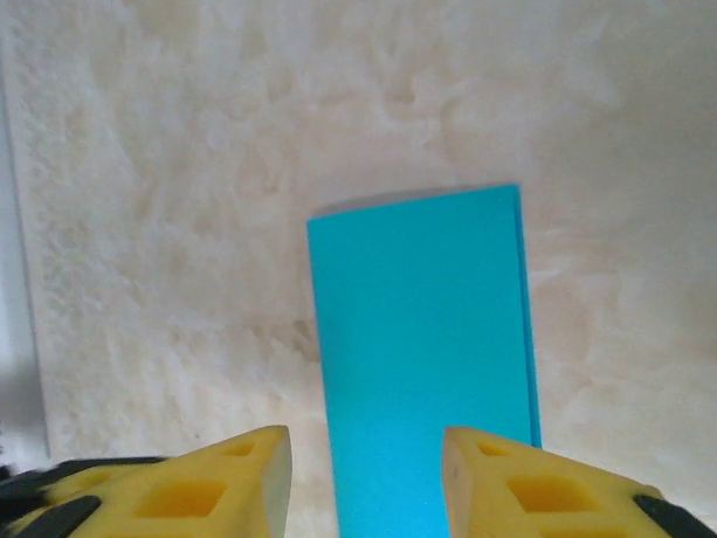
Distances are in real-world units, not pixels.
pixel x=190, y=461 to pixel x=433, y=504 dist: 14 cm.
pixel x=223, y=371 to pixel x=689, y=401 straight line: 23 cm.
depth to pixel x=604, y=29: 13 cm.
d(pixel x=604, y=29, pixel x=495, y=425): 13 cm.
camera depth of pixel x=190, y=461: 7 cm.
pixel x=433, y=504 depth from viewpoint: 18 cm.
pixel x=606, y=74 distance to camera: 13 cm.
pixel x=689, y=401 z distance from camera: 12 cm.
